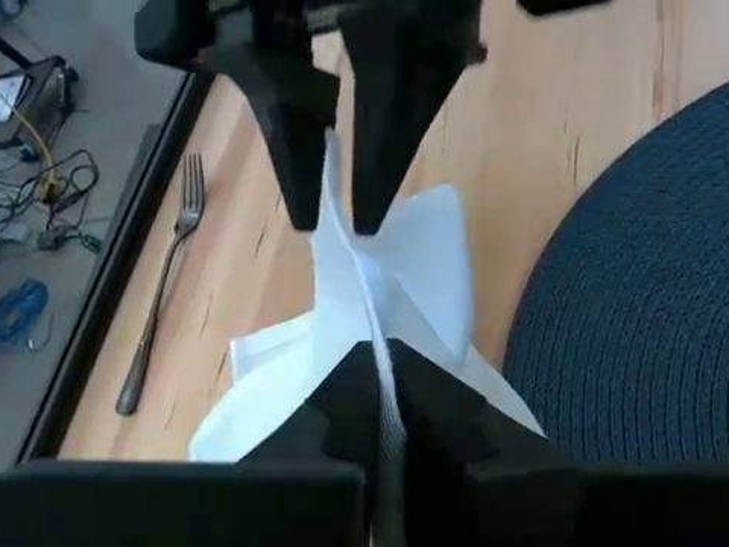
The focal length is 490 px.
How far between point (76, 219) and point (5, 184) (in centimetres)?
73.0

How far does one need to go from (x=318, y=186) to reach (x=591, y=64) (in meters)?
0.195

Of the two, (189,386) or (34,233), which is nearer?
(189,386)

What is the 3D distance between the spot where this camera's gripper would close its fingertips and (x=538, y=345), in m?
0.152

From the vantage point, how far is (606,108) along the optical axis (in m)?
0.277

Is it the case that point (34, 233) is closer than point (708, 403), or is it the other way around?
point (708, 403)

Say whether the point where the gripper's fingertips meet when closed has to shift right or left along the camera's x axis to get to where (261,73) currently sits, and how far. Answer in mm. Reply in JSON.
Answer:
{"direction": "left", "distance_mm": 43}

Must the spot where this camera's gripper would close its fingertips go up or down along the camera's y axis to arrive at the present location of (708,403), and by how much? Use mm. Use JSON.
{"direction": "down", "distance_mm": 32}

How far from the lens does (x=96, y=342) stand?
37.2 centimetres

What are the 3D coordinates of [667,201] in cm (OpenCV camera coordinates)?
(14.4, -3.4, 24.2)

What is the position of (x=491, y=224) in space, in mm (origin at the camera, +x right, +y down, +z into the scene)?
(70, -27, 278)

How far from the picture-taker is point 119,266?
1.289ft

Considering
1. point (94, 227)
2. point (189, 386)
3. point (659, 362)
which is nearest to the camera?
point (659, 362)

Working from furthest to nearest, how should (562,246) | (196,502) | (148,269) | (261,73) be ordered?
(148,269), (562,246), (261,73), (196,502)

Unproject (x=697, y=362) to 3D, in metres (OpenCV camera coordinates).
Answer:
(0.138, 0.037, 0.210)

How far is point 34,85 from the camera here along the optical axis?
2328 millimetres

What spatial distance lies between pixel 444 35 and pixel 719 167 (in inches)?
6.42

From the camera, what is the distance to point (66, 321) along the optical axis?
1708mm

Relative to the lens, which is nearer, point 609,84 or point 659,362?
point 659,362

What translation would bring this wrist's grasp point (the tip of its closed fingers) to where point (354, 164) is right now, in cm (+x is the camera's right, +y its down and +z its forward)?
(-0.7, -5.9, 6.6)

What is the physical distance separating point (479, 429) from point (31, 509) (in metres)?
0.051

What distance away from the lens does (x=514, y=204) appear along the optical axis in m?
0.277

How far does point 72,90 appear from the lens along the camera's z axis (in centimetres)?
245.2

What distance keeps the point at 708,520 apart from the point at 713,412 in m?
0.203

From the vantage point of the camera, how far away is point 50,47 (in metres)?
2.773

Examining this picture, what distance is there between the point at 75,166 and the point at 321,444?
248.3 centimetres

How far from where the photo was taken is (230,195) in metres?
0.384
